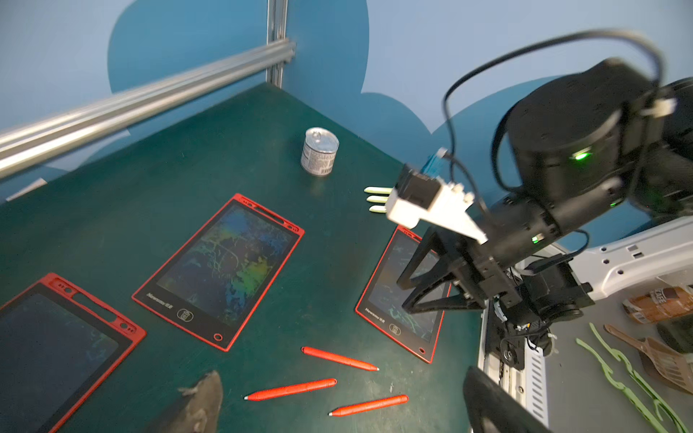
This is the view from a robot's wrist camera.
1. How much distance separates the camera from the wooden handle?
Roughly 0.537 m from the viewpoint.
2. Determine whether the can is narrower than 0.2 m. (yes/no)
yes
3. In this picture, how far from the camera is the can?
Its depth is about 0.493 m.
